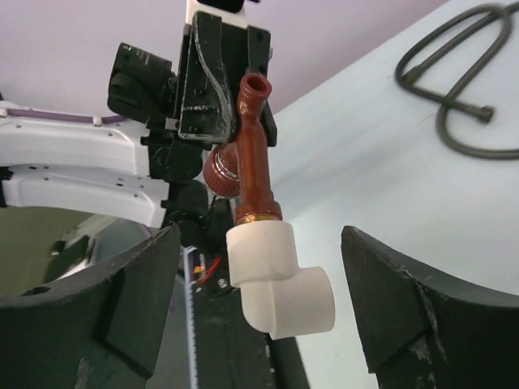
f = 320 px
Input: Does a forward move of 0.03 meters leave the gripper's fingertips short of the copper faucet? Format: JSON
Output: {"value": true}
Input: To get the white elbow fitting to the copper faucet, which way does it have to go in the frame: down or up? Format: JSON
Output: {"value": "up"}
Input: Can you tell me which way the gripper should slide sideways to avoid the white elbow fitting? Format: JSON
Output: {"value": "left"}
